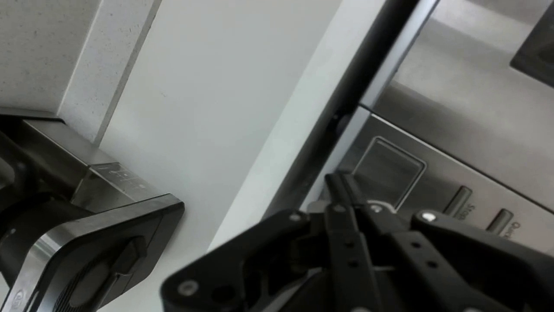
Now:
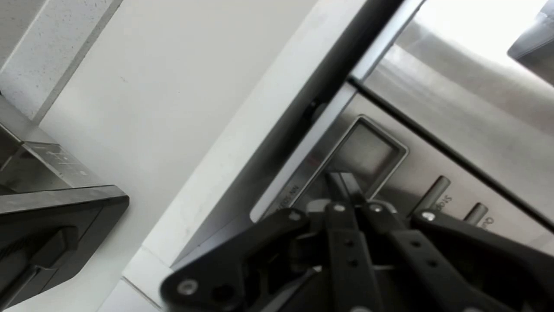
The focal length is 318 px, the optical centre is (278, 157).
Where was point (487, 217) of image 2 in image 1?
[513, 222]
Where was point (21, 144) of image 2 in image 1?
[88, 167]
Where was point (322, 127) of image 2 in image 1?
[341, 151]
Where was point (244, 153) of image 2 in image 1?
[272, 184]
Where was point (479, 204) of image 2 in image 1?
[504, 210]
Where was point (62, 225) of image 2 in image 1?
[132, 237]
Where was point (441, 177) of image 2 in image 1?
[462, 187]
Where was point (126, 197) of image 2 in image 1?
[181, 203]
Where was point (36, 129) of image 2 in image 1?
[97, 151]
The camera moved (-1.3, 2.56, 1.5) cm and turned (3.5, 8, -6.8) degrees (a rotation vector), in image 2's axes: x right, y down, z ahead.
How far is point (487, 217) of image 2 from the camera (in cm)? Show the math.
Match in image 1: (513, 222)
Lens distortion: small
With the camera's turn undone = (513, 222) rotated by (-3.5, -8, 6.8) degrees = (444, 259)
Shift in x = 444 - 487 = -43 px
Pixels from centre = 444 - 278 = 166 px
Depth = (focal length * move right - pixels from centre * move ahead) / shift = (318 * (-1.3) - 166 * 1.5) / (-43) = (-413.4 - 249) / (-43) = -662.4 / (-43) = 15.4 cm
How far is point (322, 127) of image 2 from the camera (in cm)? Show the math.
Match in image 1: (341, 151)
Lens distortion: small
With the camera's turn undone = (341, 151) rotated by (-3.5, -8, 6.8) degrees = (295, 175)
Shift in y = 175 - 127 = 48 px
Pixels from centre = 175 - 157 = 18 px
Depth = (focal length * move down - pixels from centre * move ahead) / shift = (318 * 2.56 - 18 * 1.5) / 48 = (814.08 - 27) / 48 = 787.08 / 48 = 16.4 cm
